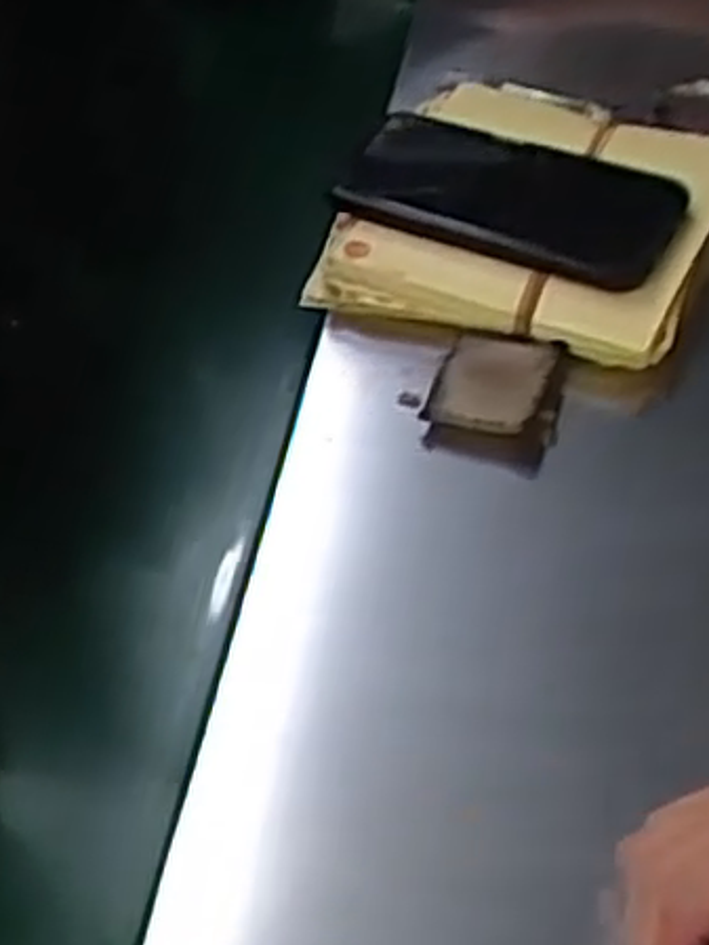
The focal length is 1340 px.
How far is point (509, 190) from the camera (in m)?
0.69
